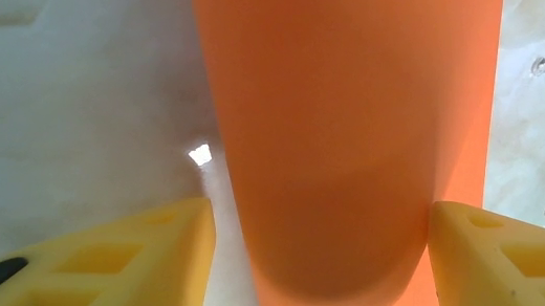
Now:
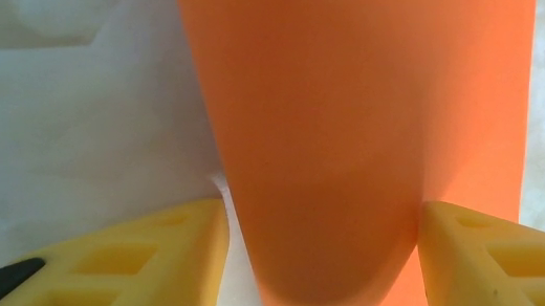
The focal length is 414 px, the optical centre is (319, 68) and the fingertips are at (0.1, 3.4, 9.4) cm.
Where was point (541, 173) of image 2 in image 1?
[501, 147]
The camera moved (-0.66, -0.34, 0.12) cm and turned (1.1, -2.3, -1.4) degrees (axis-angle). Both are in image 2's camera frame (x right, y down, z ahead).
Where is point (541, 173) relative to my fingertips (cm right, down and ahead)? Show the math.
Match in image 1: (501, 147)
Lens distortion: small
Without the rotation = (501, 147) rotated by (-1.1, 2.3, 1.4) degrees = (520, 162)
Parallax in x = 520 − 541 = -21 px
Pixels from centre = 520 − 319 = 201 px
Depth = (focal length × move right − pixels from centre × move ahead) / parallax = (414 × (-0.66) − 201 × 0.12) / (-21) = (-273.24 − 24.12) / (-21) = -297.36 / (-21) = 14.2 cm
Right of the camera = (x − centre x) × depth / focal length = (541 − 319) × 14.2 / 414 = 7.6 cm
Down from the camera = (y − centre y) × depth / focal length = (173 − 68) × 14.2 / 414 = 3.6 cm
Offset = (right, down, depth) − fingertips = (7.6, 3.6, 14.2) − (0.1, 3.4, 9.4) = (7.5, 0.2, 4.8) cm
Would closing now pinch that exact spot? no
